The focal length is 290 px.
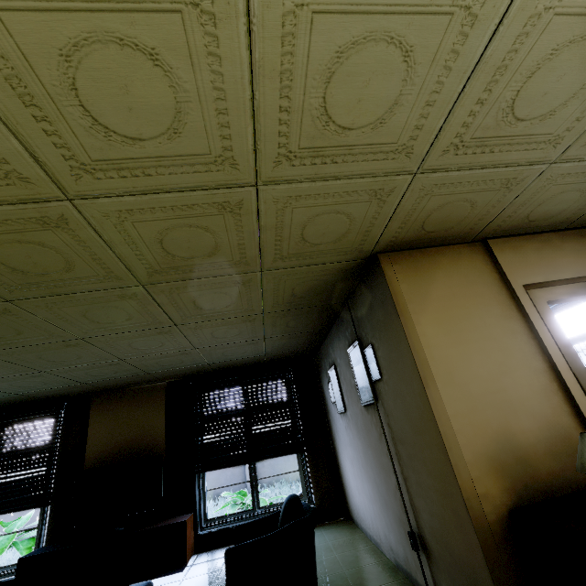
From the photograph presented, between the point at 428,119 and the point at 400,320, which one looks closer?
the point at 428,119

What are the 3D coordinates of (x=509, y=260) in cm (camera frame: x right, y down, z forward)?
(197, -30, 267)

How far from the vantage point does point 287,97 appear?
129cm

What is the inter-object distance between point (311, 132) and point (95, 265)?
174 cm

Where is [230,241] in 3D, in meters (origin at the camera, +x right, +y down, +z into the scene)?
(-0.46, -0.38, 2.13)

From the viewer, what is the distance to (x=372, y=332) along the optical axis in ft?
9.80

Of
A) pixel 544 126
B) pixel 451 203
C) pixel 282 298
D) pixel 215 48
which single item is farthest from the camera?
pixel 282 298

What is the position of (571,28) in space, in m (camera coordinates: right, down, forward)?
(1.18, -1.12, 1.24)

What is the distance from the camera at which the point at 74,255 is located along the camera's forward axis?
1971 millimetres

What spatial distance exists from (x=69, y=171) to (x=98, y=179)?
119 millimetres

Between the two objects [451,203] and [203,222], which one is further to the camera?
[451,203]

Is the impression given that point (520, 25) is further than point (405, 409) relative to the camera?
No

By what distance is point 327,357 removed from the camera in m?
5.09

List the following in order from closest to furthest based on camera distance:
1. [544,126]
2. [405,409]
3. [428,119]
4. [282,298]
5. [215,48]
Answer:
1. [215,48]
2. [428,119]
3. [544,126]
4. [405,409]
5. [282,298]

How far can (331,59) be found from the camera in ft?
3.88

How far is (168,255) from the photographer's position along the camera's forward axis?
2.14 m

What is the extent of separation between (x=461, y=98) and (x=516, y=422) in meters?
2.14

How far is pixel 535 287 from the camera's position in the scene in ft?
8.57

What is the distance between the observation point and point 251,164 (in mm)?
1565

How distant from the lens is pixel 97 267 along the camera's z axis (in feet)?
6.99

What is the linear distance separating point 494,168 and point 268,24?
1.68 m

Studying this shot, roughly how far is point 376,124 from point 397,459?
2.80m

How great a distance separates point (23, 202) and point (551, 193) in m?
3.55
